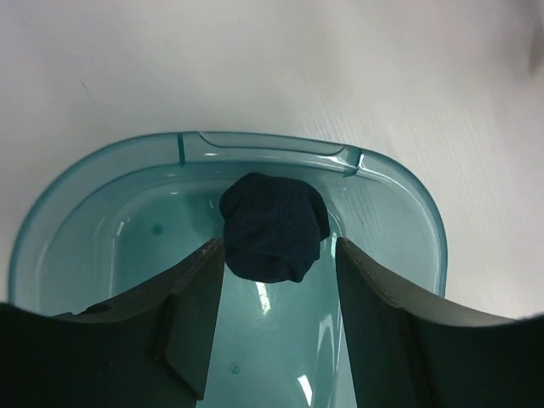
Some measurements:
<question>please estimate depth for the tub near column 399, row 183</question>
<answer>That's 20.4 cm.</answer>
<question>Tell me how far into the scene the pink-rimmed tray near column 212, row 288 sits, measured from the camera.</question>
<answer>I can't tell, because I don't see any pink-rimmed tray.</answer>
